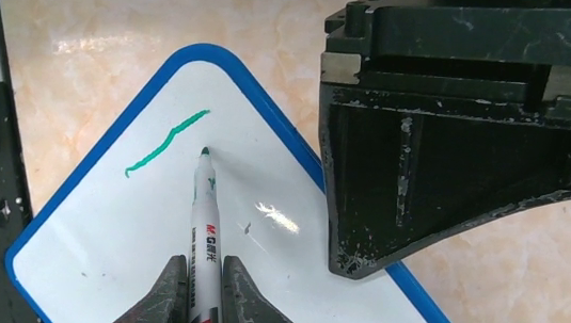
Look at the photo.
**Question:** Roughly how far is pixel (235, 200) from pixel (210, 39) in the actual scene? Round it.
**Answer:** roughly 18 centimetres

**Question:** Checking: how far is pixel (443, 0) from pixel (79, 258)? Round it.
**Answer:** roughly 22 centimetres

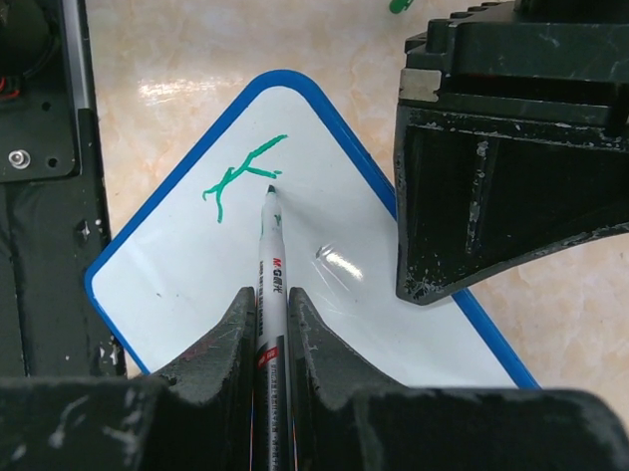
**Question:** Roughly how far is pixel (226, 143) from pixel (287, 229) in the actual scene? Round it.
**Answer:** roughly 5 centimetres

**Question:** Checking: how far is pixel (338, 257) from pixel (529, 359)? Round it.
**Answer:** roughly 24 centimetres

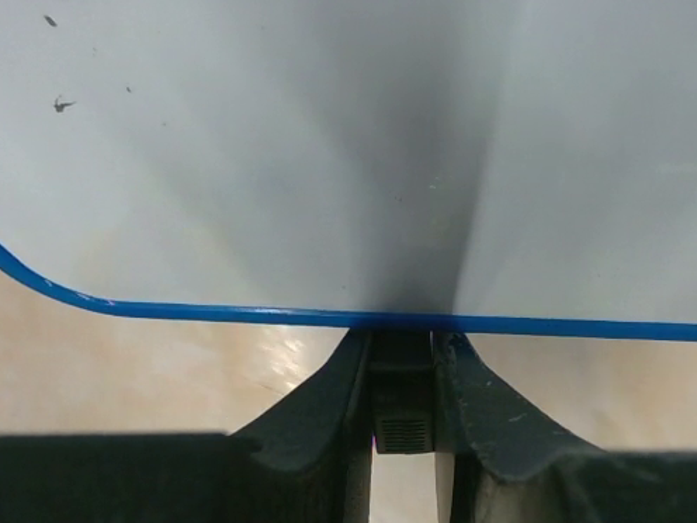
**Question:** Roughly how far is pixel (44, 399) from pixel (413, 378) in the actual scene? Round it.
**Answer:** roughly 12 centimetres

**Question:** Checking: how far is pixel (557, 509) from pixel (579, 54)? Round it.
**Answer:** roughly 8 centimetres

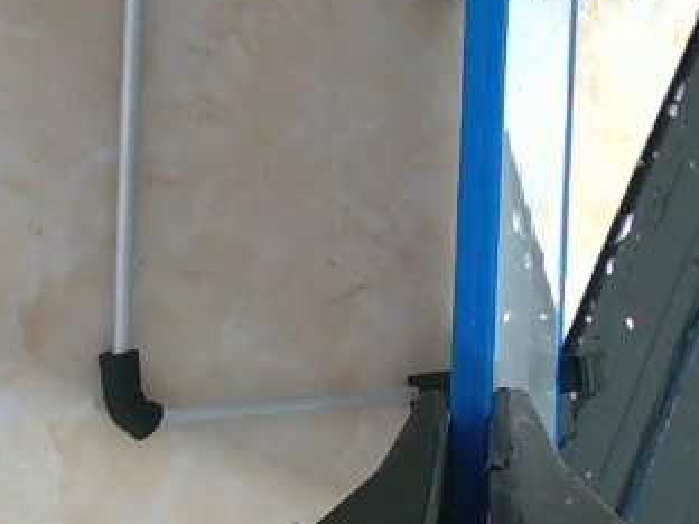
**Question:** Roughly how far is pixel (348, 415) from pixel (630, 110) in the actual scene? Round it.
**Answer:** roughly 18 centimetres

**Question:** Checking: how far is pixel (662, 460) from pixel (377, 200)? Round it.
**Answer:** roughly 18 centimetres

